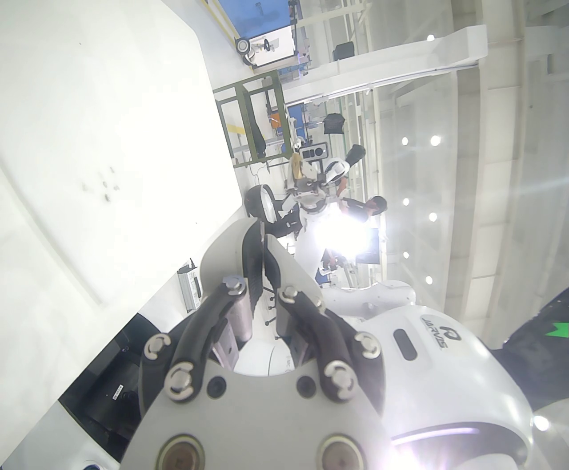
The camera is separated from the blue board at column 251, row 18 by 319.0 cm.
